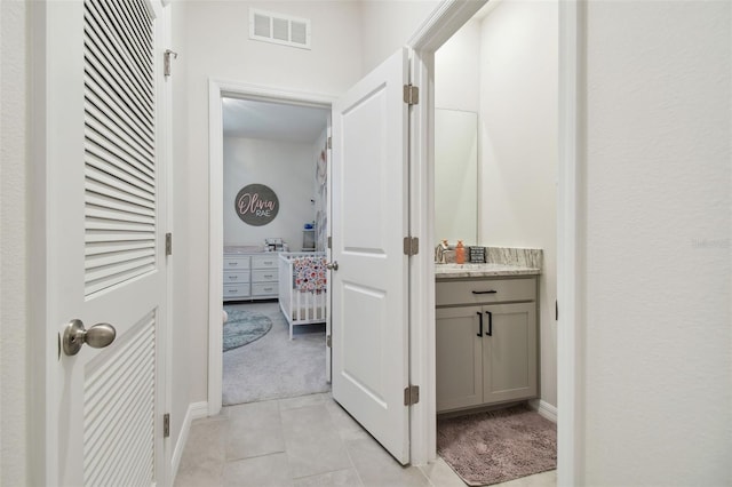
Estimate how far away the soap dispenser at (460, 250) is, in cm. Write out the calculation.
Edges: (460, 240), (460, 264)
Real size: about 17.3 cm
Apparent size = 264 - 240 = 24 px
Focal length: about 370 px
Depth = focal length * real size / apparent size = 370 * 17.3 / 24 = 266.7 cm
